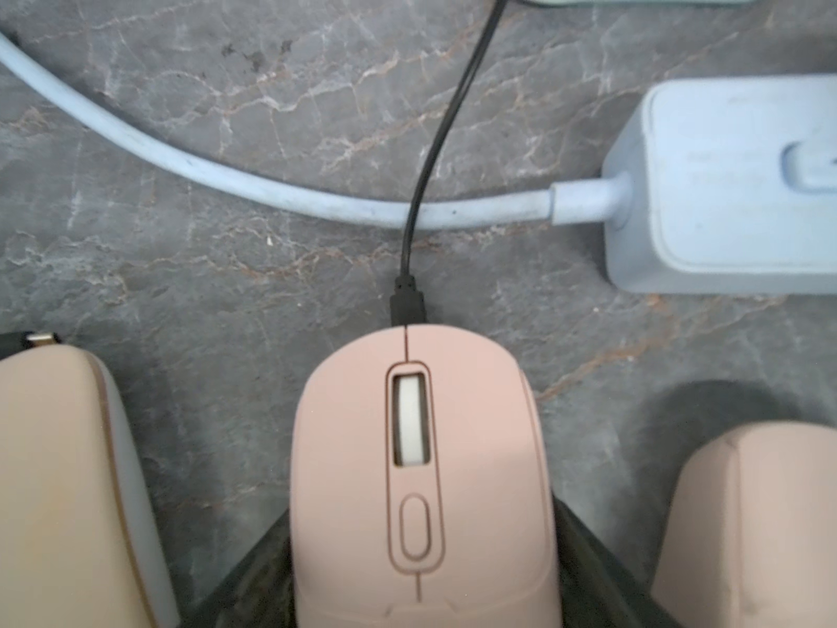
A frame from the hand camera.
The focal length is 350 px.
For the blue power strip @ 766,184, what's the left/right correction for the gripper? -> Best guess: 0.076 m right.
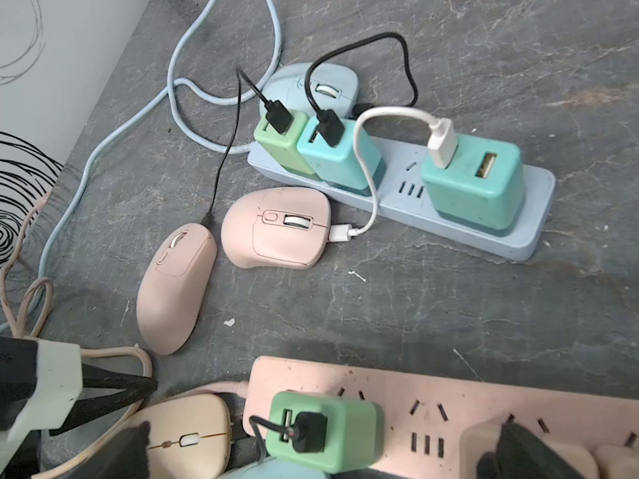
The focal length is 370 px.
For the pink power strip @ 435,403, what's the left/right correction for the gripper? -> Best guess: 0.053 m right.
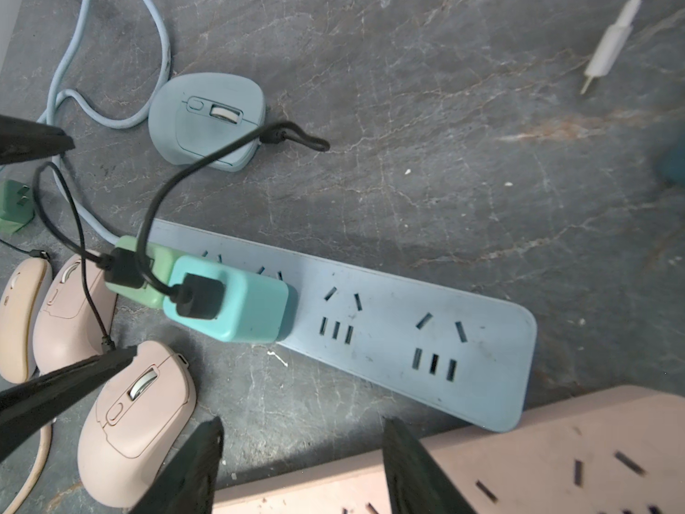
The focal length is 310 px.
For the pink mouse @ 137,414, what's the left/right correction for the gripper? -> Best guess: 0.099 m left.
